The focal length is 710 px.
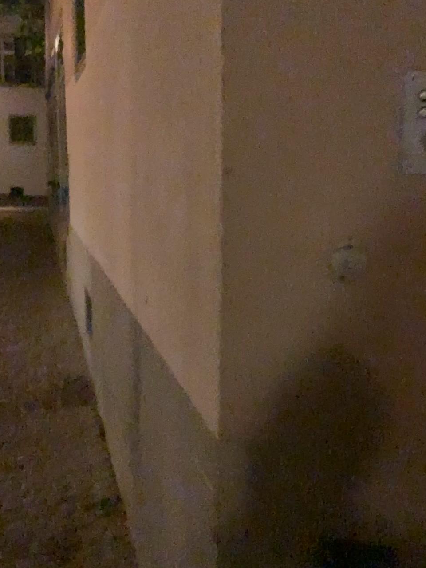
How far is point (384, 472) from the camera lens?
1.37 m

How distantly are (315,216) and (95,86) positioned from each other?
2644 mm

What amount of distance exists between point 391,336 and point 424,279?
12 cm

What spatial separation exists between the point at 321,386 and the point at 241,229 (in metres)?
0.34

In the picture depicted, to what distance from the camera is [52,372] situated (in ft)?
16.2

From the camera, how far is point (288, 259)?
1.35m

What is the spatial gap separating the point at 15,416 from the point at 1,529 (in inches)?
51.6

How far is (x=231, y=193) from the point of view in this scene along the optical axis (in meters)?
1.35

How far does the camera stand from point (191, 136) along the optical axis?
1.54 meters

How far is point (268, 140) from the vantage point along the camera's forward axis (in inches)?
52.0

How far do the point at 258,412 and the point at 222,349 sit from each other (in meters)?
0.14

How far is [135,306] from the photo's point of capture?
2.60 m

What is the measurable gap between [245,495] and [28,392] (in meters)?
3.37

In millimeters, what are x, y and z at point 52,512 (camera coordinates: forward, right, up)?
(3035, -670, -953)

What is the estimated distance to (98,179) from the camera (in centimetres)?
364

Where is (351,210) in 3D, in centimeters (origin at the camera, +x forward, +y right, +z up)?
(131, 26, 14)

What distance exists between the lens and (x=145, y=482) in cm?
235

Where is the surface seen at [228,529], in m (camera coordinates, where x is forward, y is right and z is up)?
(1.45, 0.03, -0.50)

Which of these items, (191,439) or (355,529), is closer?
(355,529)
